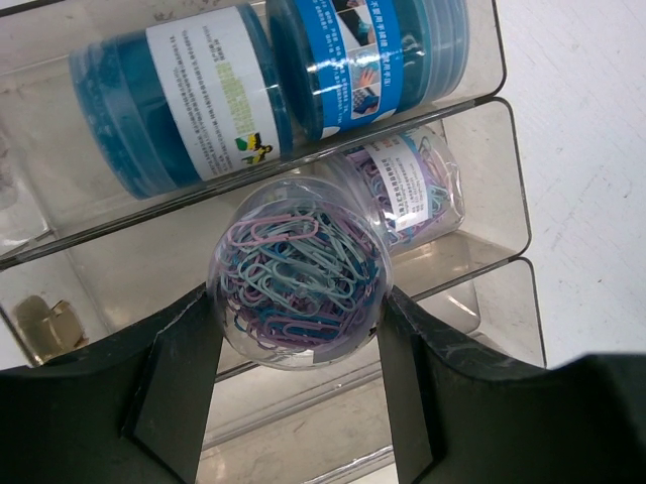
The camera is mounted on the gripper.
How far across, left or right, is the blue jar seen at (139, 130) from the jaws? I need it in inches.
left by 2.3
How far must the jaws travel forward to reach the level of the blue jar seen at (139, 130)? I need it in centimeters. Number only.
4.0
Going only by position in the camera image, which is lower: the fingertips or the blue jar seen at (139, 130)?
the fingertips
